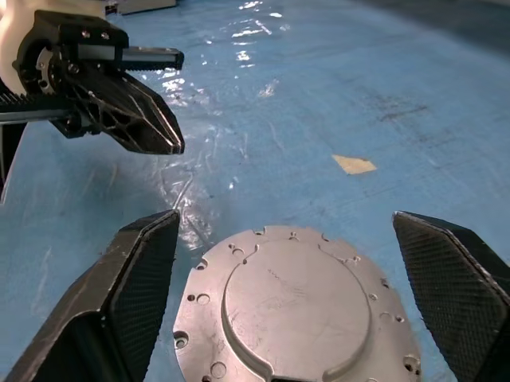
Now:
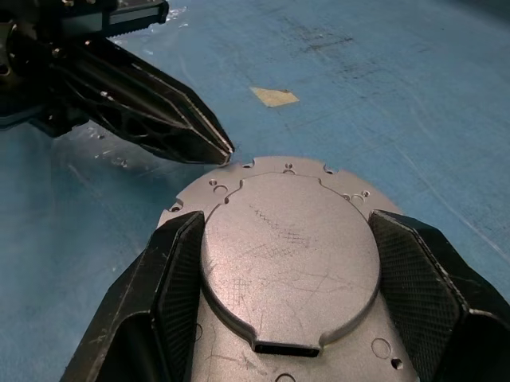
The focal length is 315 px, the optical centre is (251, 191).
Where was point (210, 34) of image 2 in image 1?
[296, 104]
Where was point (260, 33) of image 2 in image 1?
[339, 103]
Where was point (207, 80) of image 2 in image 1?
[295, 147]
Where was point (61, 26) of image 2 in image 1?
moved
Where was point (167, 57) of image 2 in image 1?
[260, 125]
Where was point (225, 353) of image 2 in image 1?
out of view
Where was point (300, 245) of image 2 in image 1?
moved
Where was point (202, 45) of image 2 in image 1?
[289, 114]
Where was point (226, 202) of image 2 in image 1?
moved
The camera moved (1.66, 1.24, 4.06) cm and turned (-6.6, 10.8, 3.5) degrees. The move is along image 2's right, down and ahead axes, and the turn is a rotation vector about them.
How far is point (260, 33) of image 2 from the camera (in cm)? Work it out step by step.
Same point in image 1: (339, 103)
Lens distortion: small
Corrected for the turn = (339, 103) rotated by (6.6, -10.8, -3.5) degrees = (273, 62)
Disparity in y = 62 - 33 = 29 px
Pixels from centre = 62 - 191 = -129 px
Depth = (focal length · move down - pixels from centre · move ahead) / disparity = (315 · 1.24 - (-129) · 4.06) / 29 = (390.6 - (-523.74)) / 29 = 914.34 / 29 = 31.5 cm
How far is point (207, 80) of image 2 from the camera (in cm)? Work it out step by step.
Same point in image 1: (295, 147)
Lens distortion: small
Corrected for the turn = (295, 147) rotated by (6.6, -10.8, -3.5) degrees = (232, 109)
Disparity in y = 109 - 80 = 29 px
Pixels from centre = 109 - 191 = -82 px
Depth = (focal length · move down - pixels from centre · move ahead) / disparity = (315 · 1.24 - (-82) · 4.06) / 29 = (390.6 - (-332.92)) / 29 = 723.52 / 29 = 24.9 cm
